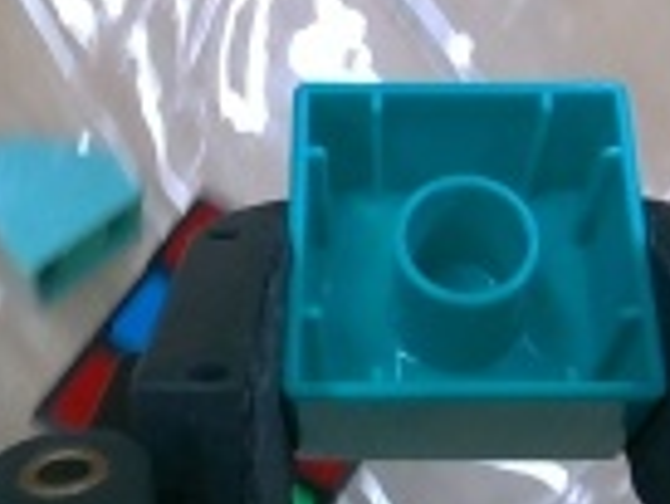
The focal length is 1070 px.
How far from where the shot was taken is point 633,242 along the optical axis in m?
0.092

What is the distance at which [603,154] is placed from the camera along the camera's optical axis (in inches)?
3.97

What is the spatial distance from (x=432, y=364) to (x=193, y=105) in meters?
0.195

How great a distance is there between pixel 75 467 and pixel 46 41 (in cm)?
22.6

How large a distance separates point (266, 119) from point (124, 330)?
99 mm

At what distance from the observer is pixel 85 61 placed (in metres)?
0.278

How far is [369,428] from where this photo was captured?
0.094 m

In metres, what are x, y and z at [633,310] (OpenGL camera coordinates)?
(0.025, -0.005, -0.089)

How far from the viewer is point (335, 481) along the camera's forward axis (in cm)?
20.1

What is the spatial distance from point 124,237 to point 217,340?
0.600 feet

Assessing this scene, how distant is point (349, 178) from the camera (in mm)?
113

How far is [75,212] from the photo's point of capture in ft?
0.764

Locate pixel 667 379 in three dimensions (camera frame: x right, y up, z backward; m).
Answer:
(0.027, -0.010, -0.086)

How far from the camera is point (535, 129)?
10.5 centimetres

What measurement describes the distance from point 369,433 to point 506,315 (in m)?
0.016

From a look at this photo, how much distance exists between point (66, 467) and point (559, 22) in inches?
10.57

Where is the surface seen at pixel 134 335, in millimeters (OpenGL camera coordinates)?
(-37, -15, -201)

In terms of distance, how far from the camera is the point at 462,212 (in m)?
0.100
